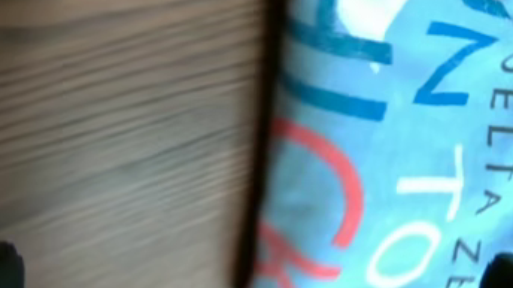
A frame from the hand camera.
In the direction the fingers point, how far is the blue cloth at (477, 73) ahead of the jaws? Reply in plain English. Depth-wise, along the approach, the blue cloth at (477, 73) lies in front of the fingers by 0.10 meters.
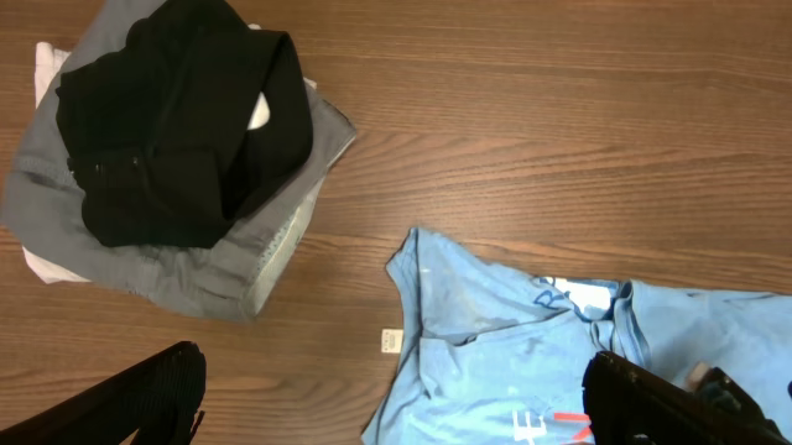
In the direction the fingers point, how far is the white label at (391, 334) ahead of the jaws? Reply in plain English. Depth-wise, along the approach, the white label at (391, 334) lies in front of the fingers by 0.28 meters.
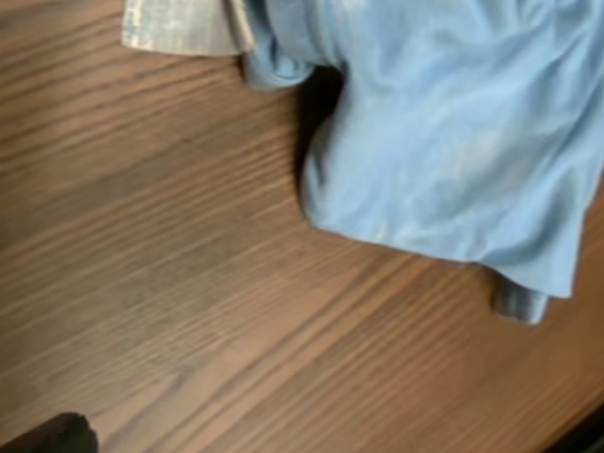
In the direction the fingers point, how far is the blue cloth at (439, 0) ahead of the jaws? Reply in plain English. Depth-wise, along the approach, the blue cloth at (439, 0) lies in front of the fingers by 0.16 meters.
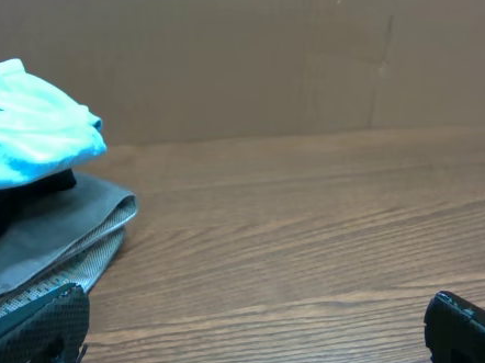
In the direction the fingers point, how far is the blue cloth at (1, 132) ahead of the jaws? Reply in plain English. Depth-wise, along the approach, the blue cloth at (1, 132) lies in front of the fingers by 0.15 meters.
